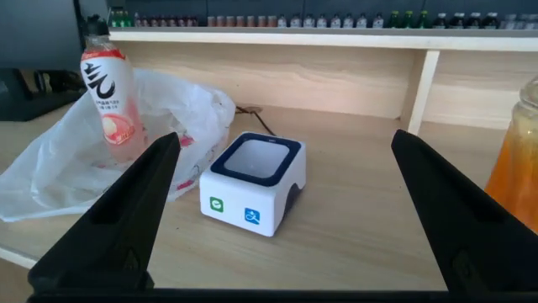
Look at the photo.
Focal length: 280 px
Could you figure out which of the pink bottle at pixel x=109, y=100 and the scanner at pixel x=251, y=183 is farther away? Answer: The pink bottle
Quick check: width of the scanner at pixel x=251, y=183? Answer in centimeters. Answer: 11.0 centimeters
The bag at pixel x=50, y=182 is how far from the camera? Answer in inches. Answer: 14.8 inches
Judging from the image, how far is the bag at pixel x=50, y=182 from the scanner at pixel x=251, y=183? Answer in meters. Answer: 0.286 meters
